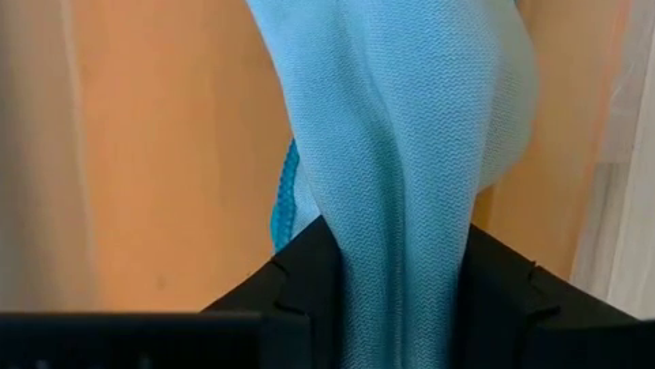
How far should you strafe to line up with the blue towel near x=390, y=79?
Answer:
left 0.3 centimetres
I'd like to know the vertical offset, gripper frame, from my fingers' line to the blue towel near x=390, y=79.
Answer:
up 4.0 centimetres
